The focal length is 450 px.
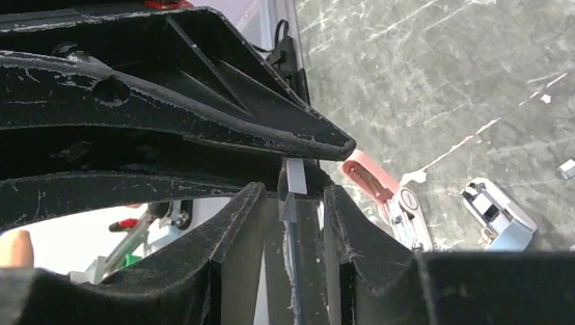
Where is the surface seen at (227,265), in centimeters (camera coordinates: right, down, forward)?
(-1.1, 1.9, 8.7)

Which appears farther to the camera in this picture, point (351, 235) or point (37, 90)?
point (37, 90)

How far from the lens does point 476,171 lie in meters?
0.358

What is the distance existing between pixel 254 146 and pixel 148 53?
5.0 cm

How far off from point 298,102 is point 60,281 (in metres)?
0.128

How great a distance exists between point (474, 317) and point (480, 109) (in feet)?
1.233

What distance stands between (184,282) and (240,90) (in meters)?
0.099

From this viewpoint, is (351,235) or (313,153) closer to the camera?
(351,235)

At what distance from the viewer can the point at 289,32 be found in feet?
2.293

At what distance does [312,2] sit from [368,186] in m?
0.380

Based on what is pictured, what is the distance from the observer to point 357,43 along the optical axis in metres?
0.545

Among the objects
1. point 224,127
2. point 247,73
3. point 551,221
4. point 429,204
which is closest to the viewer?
point 224,127

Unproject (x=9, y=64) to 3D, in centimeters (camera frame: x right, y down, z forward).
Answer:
(-6.7, -2.4, 11.1)

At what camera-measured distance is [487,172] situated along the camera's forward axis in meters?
0.351

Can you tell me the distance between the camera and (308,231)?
0.523 m

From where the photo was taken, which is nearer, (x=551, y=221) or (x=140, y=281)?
(x=140, y=281)

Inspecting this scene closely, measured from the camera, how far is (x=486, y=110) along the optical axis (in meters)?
0.366

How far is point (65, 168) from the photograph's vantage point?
0.144 metres

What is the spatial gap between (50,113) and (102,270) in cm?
109.3

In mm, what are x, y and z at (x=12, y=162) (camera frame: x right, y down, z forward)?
(-80, 0, 136)

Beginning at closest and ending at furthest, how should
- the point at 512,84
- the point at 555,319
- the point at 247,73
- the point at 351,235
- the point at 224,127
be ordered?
the point at 555,319, the point at 351,235, the point at 224,127, the point at 247,73, the point at 512,84

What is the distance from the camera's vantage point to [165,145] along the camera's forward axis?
15.7 centimetres

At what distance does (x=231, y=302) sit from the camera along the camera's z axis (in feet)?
0.302
